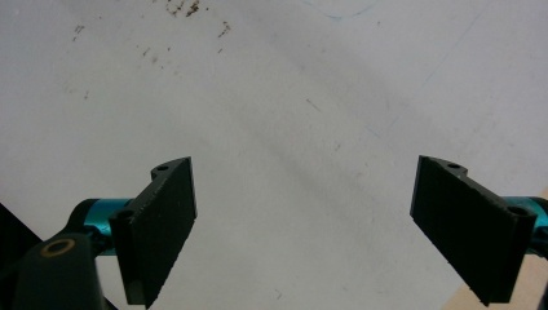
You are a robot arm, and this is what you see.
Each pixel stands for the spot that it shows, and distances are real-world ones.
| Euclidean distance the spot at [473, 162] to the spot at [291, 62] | 16.7 cm |
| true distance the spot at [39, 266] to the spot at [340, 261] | 21.1 cm |
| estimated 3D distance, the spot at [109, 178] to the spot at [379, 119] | 23.3 cm |
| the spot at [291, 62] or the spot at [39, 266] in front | The spot at [39, 266] |
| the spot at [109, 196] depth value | 24.1 cm |
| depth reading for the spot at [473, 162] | 22.3 cm |
